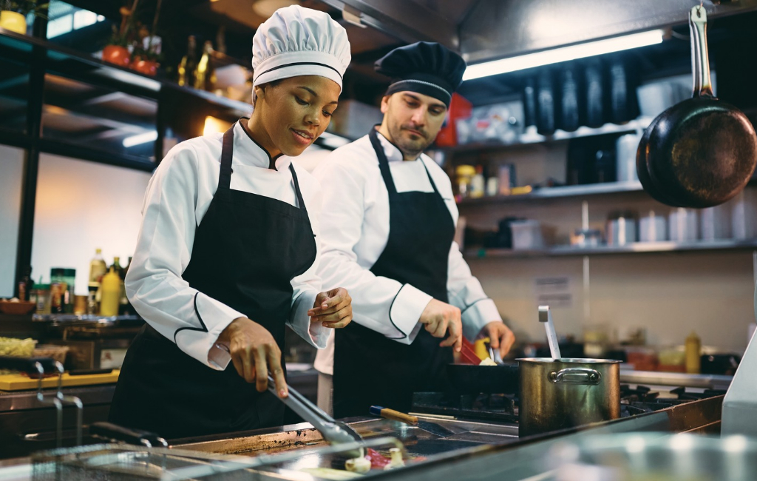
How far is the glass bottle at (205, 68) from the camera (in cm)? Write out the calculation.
Edge pixels: (207, 40), (200, 89)
Actual span ≈ 26.1 cm
Span in pixels = √((207 − 200)² + (89 − 40)²) = 49 px
Focal length ≈ 680 px
Distance from the camera = focal length × actual span ÷ span in pixels = 680 × 26.1 ÷ 49 = 362.2 cm
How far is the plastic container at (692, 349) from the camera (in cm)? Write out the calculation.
Edge pixels: (693, 331), (693, 373)
Actual span ≈ 22.8 cm
Span in pixels = 373 − 331 = 42 px
Distance from the camera = focal length × actual span ÷ span in pixels = 680 × 22.8 ÷ 42 = 369.1 cm
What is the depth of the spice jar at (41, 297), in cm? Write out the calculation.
Edge pixels: (41, 283), (41, 314)
Actual span ≈ 13.7 cm
Span in pixels = 314 − 283 = 31 px
Distance from the camera = focal length × actual span ÷ span in pixels = 680 × 13.7 ÷ 31 = 300.5 cm
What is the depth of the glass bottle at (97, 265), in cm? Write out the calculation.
Edge pixels: (99, 248), (97, 282)
Actual span ≈ 16.4 cm
Span in pixels = √((99 − 97)² + (282 − 248)²) = 34 px
Distance from the camera = focal length × actual span ÷ span in pixels = 680 × 16.4 ÷ 34 = 328.0 cm
